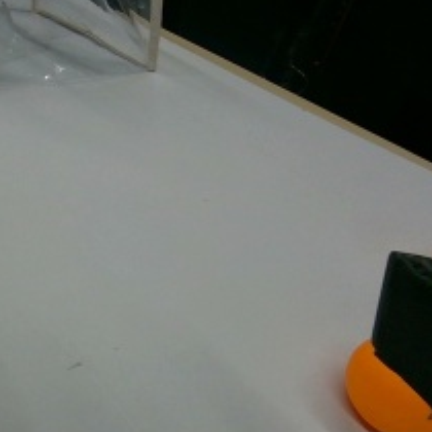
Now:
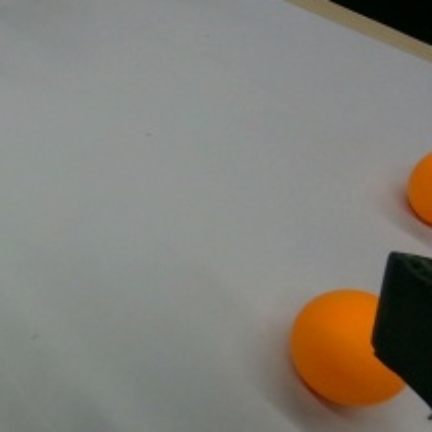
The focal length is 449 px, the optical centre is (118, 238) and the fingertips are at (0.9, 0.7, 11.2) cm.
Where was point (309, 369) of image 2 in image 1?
[365, 406]
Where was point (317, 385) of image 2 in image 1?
[374, 422]
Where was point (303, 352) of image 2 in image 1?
[358, 392]
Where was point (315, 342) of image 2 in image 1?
[368, 382]
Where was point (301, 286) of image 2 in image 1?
[349, 338]
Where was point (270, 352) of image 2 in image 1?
[326, 391]
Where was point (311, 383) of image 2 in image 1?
[368, 420]
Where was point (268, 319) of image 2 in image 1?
[321, 363]
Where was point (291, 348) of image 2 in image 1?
[346, 389]
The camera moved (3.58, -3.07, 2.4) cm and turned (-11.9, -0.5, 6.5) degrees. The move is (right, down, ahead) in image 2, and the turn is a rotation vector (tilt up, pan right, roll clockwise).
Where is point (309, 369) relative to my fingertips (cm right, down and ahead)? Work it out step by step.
In image 1: (365, 406)
Lens distortion: small
Corrected for the turn = (365, 406) rotated by (11.9, 0.5, -6.5) degrees = (370, 279)
Parallax in y = 279 - 369 = -90 px
Pixels from centre = 279 - 238 = 41 px
Depth = (focal length · move down - pixels from centre · move ahead) / parallax = (449 · (-3.07) - 41 · 2.4) / (-90) = (-1378.43 - 98.4) / (-90) = -1476.83 / (-90) = 16.4 cm
Right of the camera = (x - centre x) · depth / focal length = (309 - 118) · 16.4 / 449 = 7.0 cm
Down from the camera = (y - centre y) · depth / focal length = (369 - 238) · 16.4 / 449 = 4.8 cm
Offset = (right, down, depth) - fingertips = (7.0, 4.8, 16.4) - (0.9, 0.7, 11.2) = (6.1, 4.1, 5.2) cm
Would the fingertips close on that exact spot? no
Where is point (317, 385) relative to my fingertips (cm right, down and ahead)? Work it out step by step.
In image 1: (374, 422)
Lens distortion: small
Corrected for the turn = (374, 422) rotated by (11.9, 0.5, -6.5) degrees = (379, 293)
Parallax in y = 293 - 385 = -92 px
Pixels from centre = 293 - 238 = 55 px
Depth = (focal length · move down - pixels from centre · move ahead) / parallax = (449 · (-3.07) - 55 · 2.4) / (-92) = (-1378.43 - 132) / (-92) = -1510.43 / (-92) = 16.4 cm
Right of the camera = (x - centre x) · depth / focal length = (317 - 118) · 16.4 / 449 = 7.3 cm
Down from the camera = (y - centre y) · depth / focal length = (385 - 238) · 16.4 / 449 = 5.4 cm
Offset = (right, down, depth) - fingertips = (7.3, 5.4, 16.4) - (0.9, 0.7, 11.2) = (6.4, 4.7, 5.2) cm
Would the fingertips close on that exact spot? no
